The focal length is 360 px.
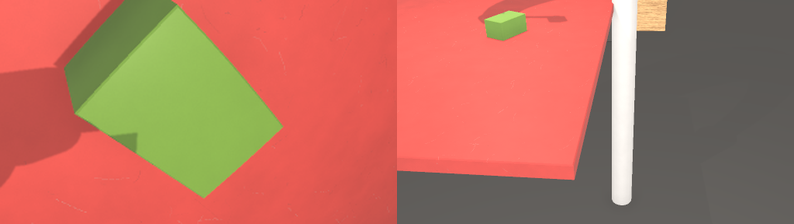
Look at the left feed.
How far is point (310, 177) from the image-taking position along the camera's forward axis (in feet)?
1.090

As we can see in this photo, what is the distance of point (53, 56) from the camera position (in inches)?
6.93

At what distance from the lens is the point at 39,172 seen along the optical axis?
20.9cm

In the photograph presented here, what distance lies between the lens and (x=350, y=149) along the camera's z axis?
0.336 metres

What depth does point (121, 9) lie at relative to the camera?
173mm

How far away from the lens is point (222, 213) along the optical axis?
0.307 m

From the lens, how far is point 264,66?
23.8 centimetres
